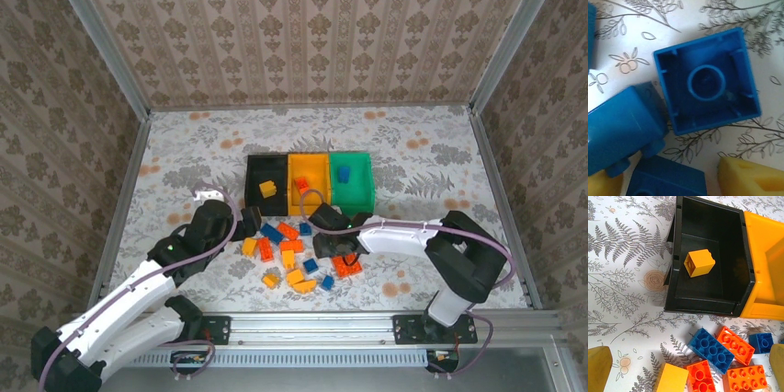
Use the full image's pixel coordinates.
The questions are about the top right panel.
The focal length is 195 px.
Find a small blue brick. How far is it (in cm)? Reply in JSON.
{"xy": [665, 189], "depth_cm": 7.3}
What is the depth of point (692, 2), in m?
0.087
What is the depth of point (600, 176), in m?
0.071
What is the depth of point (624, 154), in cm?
6.4
